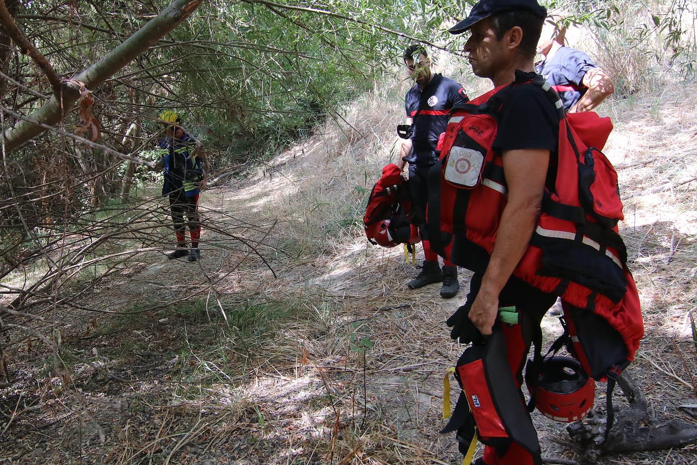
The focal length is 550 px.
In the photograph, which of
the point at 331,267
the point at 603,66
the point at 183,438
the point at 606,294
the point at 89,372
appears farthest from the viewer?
the point at 603,66

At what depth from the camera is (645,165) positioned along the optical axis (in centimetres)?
595

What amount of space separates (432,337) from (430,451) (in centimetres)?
132

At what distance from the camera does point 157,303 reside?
432 centimetres

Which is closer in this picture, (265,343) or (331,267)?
(265,343)

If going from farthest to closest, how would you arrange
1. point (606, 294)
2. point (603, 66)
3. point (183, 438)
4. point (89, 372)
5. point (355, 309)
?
point (603, 66) > point (355, 309) > point (89, 372) > point (183, 438) > point (606, 294)

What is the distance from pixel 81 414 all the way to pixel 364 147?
7.82 metres

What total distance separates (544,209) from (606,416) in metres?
1.30

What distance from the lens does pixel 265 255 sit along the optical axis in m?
6.19

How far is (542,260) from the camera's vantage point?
173 centimetres

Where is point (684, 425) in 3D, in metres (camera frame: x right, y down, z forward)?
(1.48, 0.86, 2.55)

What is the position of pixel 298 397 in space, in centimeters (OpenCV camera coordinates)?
(-28, 93, 303)

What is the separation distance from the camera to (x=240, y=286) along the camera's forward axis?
518cm

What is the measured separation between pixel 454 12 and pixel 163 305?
2.71 metres

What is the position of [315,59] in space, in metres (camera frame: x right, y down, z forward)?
(-0.25, -1.24, 3.96)

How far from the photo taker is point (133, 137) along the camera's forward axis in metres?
2.88

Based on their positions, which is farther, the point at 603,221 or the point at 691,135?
the point at 691,135

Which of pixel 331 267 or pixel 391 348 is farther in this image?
pixel 331 267

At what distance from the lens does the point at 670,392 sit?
2870mm

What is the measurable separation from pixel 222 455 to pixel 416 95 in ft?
10.5

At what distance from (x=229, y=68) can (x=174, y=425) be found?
2.45 metres

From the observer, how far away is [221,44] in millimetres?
3039

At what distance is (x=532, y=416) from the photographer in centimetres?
290
